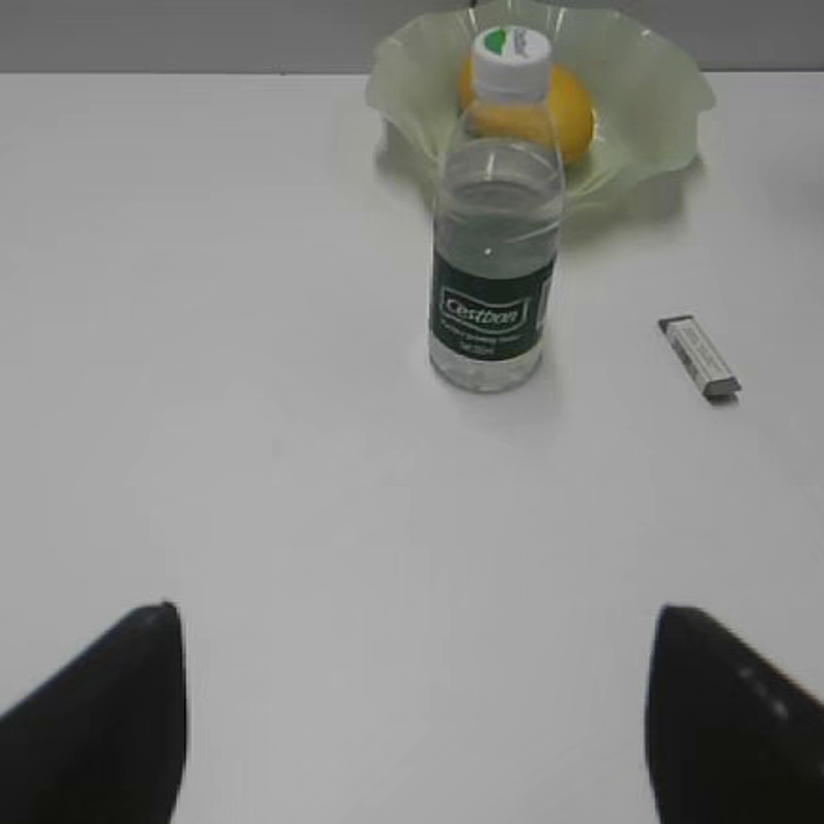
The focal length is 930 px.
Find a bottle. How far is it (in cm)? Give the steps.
Location: (500, 200)
Edges: (438, 200), (560, 218)
Apparent span = √((560 - 438)² + (218 - 200)²) = 123 px
True span ≈ 5.4 cm
Distance from the camera = focal length · true span / apparent span = 930 · 5.4 / 123 = 40.8 cm
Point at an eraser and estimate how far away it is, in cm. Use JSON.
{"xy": [699, 355], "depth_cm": 48.5}
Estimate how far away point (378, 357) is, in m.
0.493
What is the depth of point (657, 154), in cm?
57.4
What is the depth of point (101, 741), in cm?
9.2
